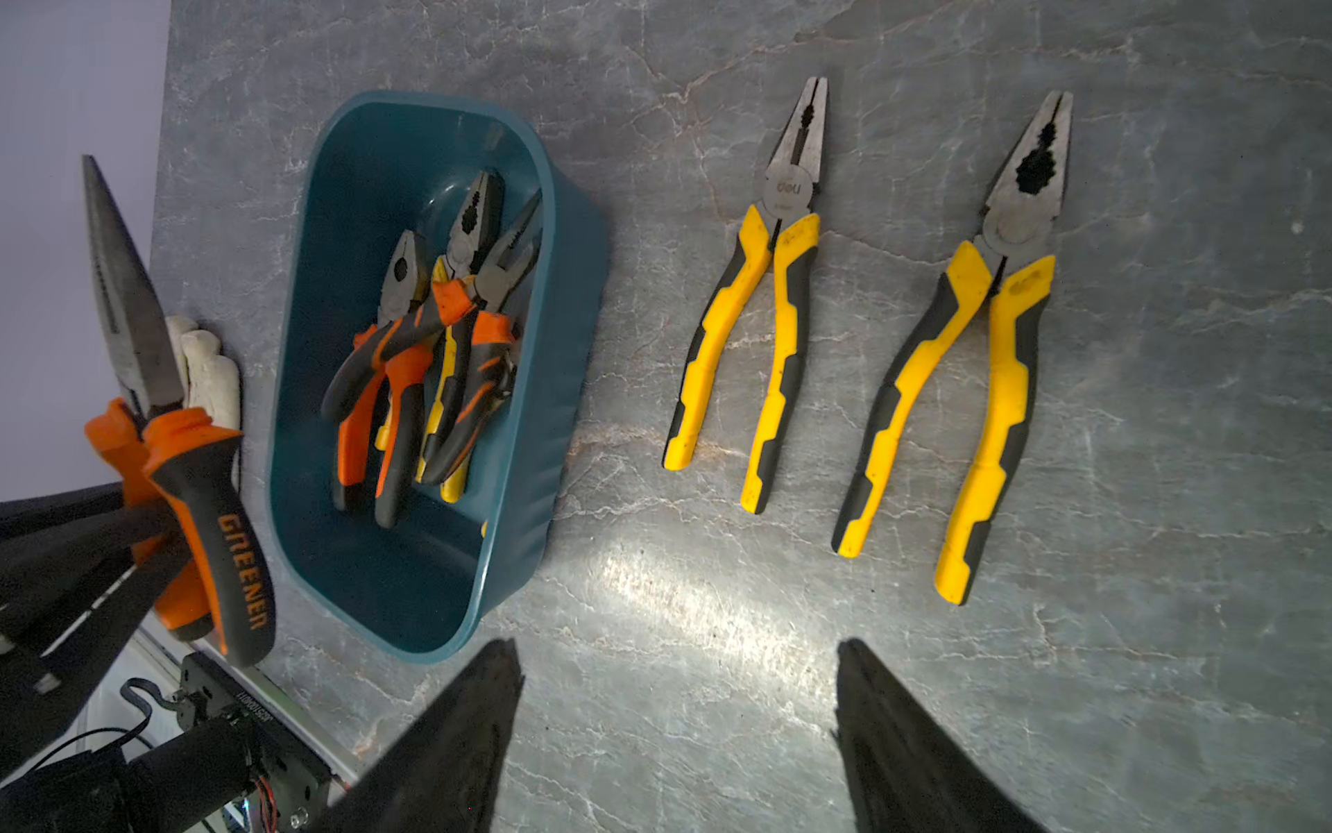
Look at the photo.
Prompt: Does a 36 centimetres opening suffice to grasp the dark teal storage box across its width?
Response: Yep.

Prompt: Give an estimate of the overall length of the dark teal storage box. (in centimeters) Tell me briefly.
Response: I'd guess 24.3 centimetres.

